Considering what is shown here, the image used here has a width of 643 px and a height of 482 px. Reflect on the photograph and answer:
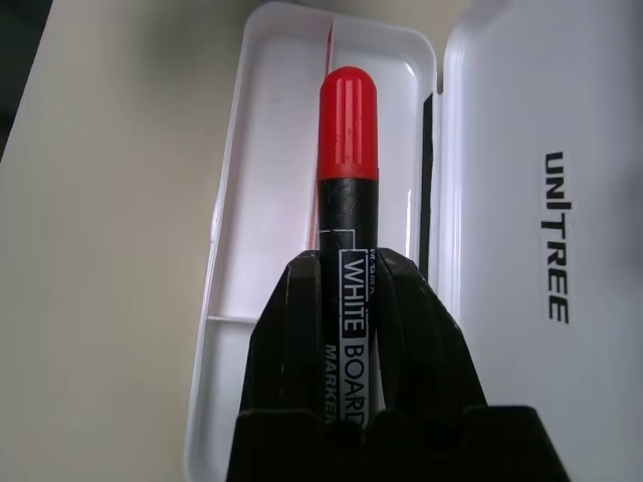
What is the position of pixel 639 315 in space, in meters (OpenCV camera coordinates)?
(0.079, 0.018, 0.095)

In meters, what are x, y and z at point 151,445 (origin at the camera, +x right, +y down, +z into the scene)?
(-0.059, 0.074, 0.143)

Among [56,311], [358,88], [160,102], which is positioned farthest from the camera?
[160,102]

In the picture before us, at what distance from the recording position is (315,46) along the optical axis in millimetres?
179

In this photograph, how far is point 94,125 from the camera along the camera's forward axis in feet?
0.522

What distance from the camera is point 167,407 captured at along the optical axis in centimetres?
14.6

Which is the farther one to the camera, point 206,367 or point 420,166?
point 420,166

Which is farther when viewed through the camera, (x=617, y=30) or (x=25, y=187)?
(x=25, y=187)

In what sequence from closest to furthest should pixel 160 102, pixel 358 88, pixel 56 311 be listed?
pixel 358 88
pixel 56 311
pixel 160 102

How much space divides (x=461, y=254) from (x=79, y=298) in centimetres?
14.6

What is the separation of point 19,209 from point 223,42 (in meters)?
0.107

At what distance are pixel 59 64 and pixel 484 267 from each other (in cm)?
18.6

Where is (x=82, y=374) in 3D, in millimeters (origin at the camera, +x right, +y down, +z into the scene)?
(-84, 48, 143)

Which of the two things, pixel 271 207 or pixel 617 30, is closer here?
pixel 617 30

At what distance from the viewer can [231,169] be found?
16.1cm

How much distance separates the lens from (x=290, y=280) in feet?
0.330

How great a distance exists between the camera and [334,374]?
0.104 m

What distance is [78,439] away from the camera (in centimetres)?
13.9

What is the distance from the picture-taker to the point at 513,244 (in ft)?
0.441

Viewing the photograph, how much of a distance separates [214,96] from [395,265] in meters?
0.114

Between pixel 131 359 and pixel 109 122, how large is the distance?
0.311 feet

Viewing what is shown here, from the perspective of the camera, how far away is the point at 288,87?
0.566ft

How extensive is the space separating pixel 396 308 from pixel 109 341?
112 mm
